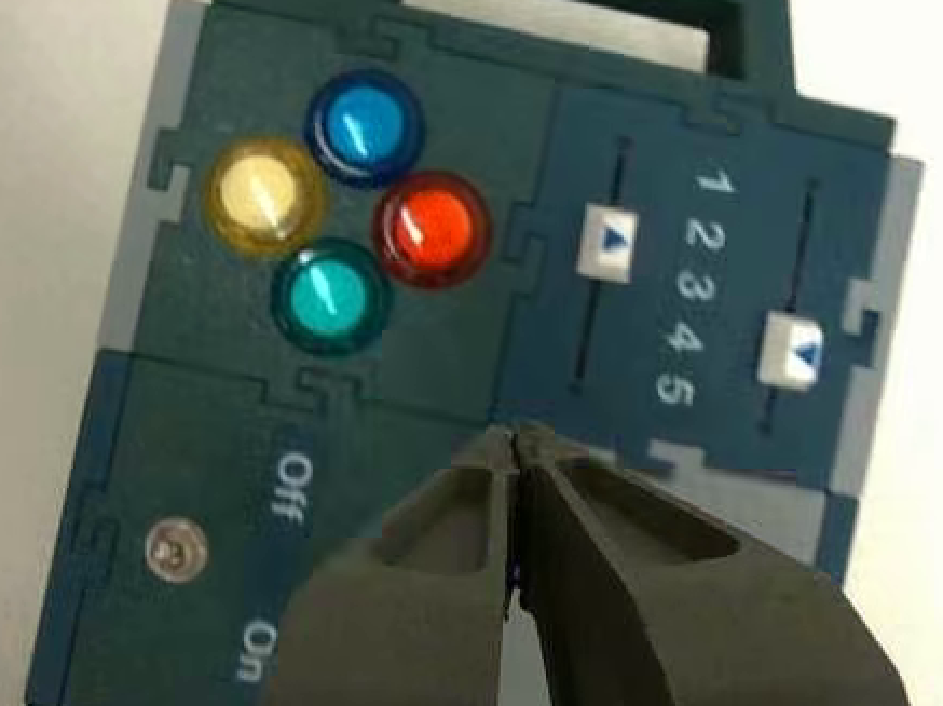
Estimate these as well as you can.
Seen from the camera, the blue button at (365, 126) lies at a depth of 244 mm.
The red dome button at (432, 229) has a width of 31 mm.
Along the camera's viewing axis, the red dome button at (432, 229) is 245 mm out.
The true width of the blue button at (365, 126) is 30 mm.
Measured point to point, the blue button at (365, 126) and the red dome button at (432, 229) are 33 mm apart.
